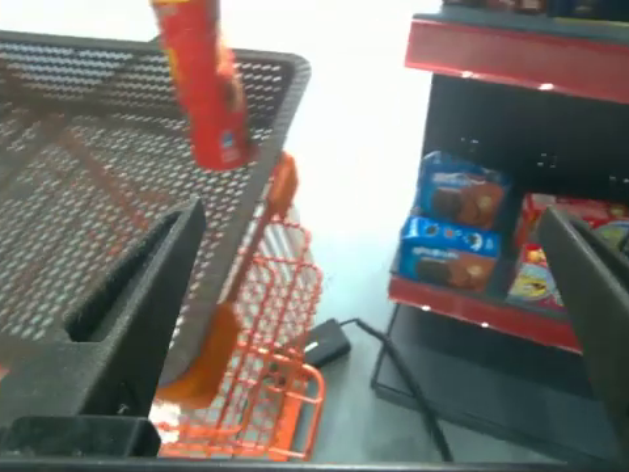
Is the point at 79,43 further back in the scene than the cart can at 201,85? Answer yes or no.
yes
